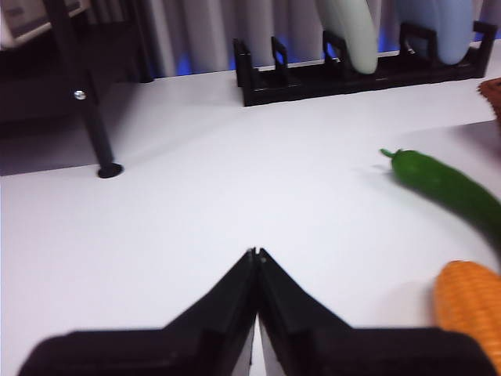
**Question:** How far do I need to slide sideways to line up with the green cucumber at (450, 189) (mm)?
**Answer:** 164 to the right

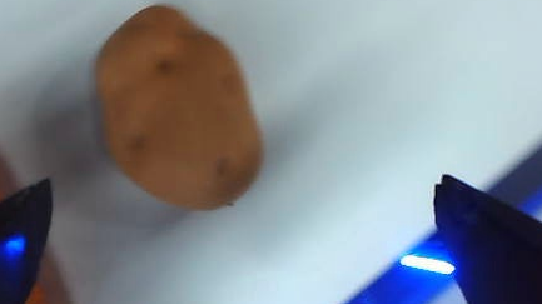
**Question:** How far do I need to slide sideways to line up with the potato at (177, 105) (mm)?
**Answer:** 27 to the left

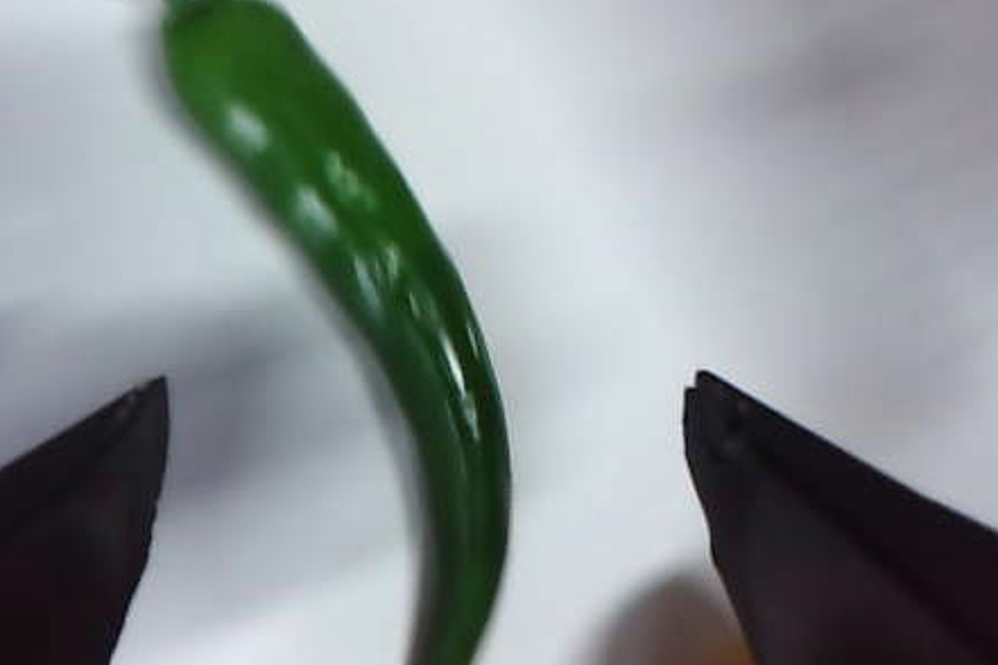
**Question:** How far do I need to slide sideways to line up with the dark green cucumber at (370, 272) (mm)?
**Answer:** 12 to the left

